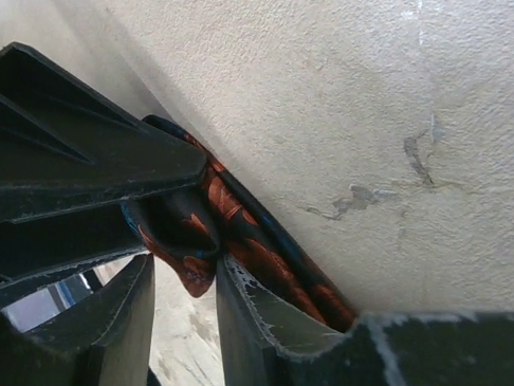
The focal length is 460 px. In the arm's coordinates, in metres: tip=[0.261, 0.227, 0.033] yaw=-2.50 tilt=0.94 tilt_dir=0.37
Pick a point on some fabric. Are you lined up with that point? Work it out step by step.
Fabric: pixel (195, 223)
Going straight down, the gripper lands at: (225, 233)
Offset right in the image: about -0.007 m
Offset up in the image: about 0.004 m
Image right, in the arm's axes = (cos(yaw), sin(yaw)) = (cos(-2.50), sin(-2.50)) = (-0.801, -0.598)
Image up, in the arm's axes = (-sin(yaw), cos(yaw)) = (0.598, -0.801)
Move = offset right * image right + offset up * image up = -0.007 * (-0.801, -0.598) + 0.004 * (0.598, -0.801) = (0.008, 0.001) m
Target = tip + move = (0.261, 0.227) + (0.008, 0.001) = (0.269, 0.228) m
Distance to move = sqrt(0.008^2 + 0.001^2) = 0.008 m
Lined up (within 0.02 m)? 0.008 < 0.02, so yes
